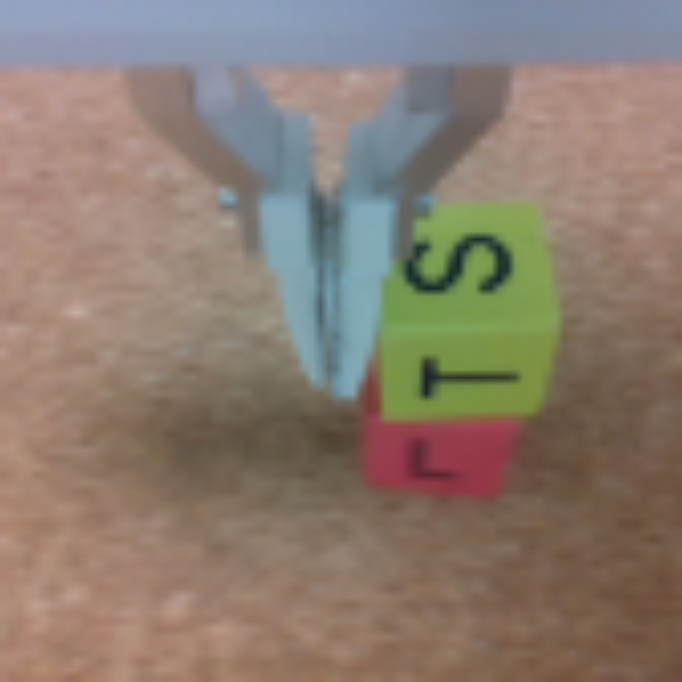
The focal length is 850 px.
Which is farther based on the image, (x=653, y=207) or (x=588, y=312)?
(x=653, y=207)

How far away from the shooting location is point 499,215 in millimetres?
181

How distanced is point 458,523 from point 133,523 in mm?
81

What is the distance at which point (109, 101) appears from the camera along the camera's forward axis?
0.30 meters

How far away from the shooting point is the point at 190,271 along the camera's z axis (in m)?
0.26

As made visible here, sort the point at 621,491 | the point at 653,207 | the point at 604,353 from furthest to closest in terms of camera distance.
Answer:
1. the point at 653,207
2. the point at 604,353
3. the point at 621,491

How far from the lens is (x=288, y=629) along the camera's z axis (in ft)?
0.65

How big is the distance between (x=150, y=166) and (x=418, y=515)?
0.15 m

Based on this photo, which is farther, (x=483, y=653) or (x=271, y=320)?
(x=271, y=320)

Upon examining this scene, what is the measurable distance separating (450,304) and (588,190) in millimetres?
123

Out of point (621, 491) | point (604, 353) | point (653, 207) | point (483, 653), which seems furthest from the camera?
point (653, 207)

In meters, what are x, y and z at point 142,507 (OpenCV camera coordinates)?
(-0.053, 0.042, 0.218)

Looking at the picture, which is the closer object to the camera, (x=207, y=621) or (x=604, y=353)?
(x=207, y=621)

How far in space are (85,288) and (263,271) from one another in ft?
0.18

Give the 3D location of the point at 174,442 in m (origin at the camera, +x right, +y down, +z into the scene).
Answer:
(-0.046, 0.027, 0.228)

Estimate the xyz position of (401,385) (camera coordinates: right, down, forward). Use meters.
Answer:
(0.011, 0.009, 0.181)

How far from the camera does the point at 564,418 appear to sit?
0.748 feet

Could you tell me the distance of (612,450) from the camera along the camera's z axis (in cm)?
22.2

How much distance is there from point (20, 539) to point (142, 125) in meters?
0.15

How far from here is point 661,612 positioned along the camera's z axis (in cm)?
19.9

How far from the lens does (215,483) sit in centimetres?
22.1

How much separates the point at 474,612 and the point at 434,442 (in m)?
0.04

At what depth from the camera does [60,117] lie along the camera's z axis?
0.980 feet
